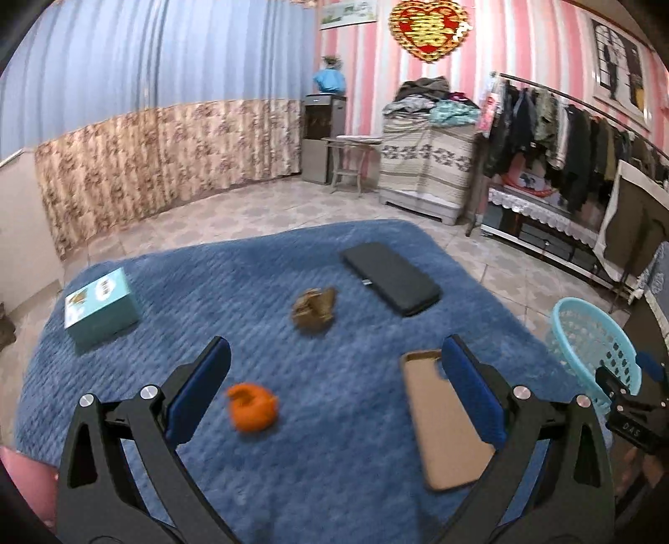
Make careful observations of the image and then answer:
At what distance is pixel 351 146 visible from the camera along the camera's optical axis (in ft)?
8.07

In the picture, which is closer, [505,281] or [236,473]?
[236,473]

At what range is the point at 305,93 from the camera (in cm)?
254.2

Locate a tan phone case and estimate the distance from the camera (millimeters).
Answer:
(445, 423), 187 millimeters

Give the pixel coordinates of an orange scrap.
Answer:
[252, 407]

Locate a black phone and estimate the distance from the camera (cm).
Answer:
(391,278), 35.5 cm

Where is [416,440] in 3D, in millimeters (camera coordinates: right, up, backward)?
(71, -149, -177)

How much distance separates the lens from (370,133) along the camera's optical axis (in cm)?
252.4

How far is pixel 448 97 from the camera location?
165.9 centimetres

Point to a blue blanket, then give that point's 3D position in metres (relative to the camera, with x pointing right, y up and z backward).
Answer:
(259, 268), at (-0.111, -0.003, -0.375)

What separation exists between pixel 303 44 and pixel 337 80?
700 millimetres

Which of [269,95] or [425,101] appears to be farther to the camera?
[269,95]

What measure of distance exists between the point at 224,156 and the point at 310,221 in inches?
50.19

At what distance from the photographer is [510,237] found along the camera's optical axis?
171.8 cm

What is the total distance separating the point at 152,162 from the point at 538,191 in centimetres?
332.7

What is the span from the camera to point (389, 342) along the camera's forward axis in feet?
0.90

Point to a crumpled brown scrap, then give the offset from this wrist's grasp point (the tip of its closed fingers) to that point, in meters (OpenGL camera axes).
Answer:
(314,312), offset (-0.021, -0.015, -0.147)

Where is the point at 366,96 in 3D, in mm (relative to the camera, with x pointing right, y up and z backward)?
(349, 1836, -2348)

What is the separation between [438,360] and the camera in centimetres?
25.3

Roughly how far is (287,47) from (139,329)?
10.151 feet

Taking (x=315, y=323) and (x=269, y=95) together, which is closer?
(x=315, y=323)

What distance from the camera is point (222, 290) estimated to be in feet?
1.08

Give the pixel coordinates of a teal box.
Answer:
(101,308)
